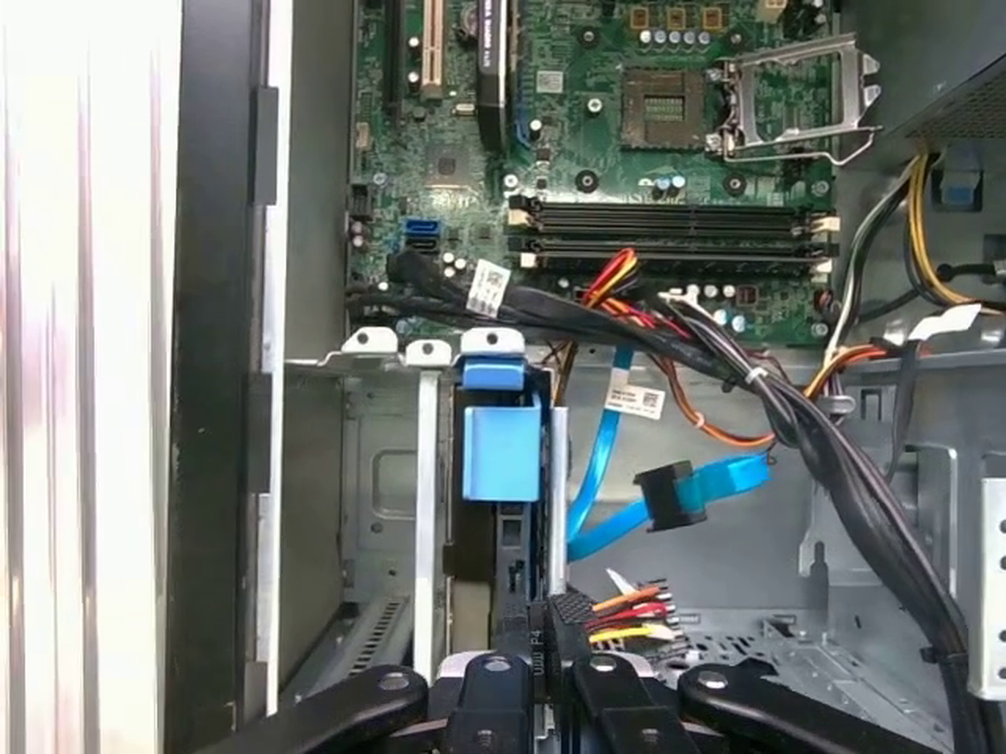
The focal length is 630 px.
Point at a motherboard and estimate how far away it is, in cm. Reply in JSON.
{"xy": [536, 137], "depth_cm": 31.4}
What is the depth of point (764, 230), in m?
0.308
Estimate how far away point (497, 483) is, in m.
0.175
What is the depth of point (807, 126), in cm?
31.3
